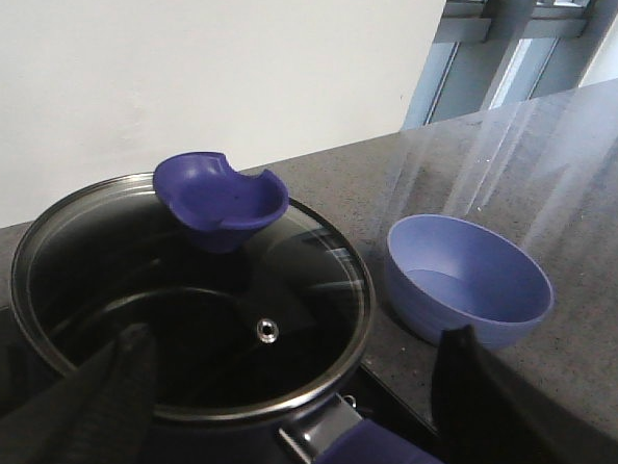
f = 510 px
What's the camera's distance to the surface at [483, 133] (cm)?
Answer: About 93.1 cm from the camera.
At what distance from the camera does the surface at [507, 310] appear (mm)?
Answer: The depth is 479 mm.
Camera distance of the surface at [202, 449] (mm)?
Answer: About 195 mm.
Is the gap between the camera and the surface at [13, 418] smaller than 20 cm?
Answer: yes
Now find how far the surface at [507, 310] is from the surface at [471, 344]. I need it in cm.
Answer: About 40.5 cm.
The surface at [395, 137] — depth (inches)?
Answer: The depth is 32.4 in.
